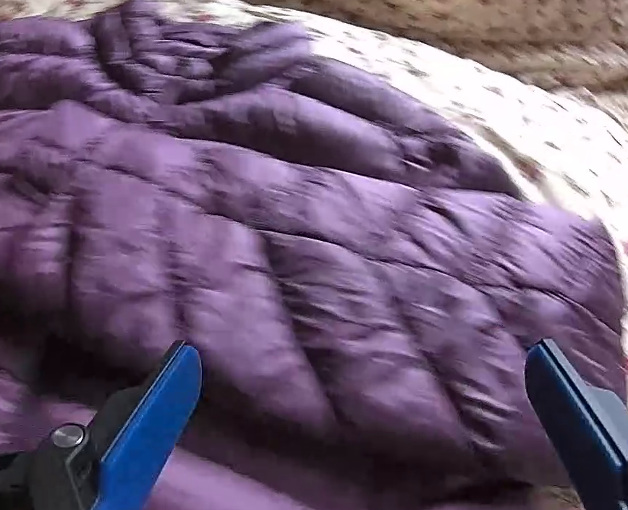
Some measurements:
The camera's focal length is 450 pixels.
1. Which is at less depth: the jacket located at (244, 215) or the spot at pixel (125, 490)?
The spot at pixel (125, 490)
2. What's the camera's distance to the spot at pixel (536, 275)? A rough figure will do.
19 centimeters
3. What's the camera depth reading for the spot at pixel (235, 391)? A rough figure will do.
15 centimeters
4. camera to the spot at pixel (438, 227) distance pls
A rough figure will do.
20 centimeters
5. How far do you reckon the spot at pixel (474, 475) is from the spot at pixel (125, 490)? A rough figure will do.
13 centimeters
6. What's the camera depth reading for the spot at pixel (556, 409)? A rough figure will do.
9 centimeters
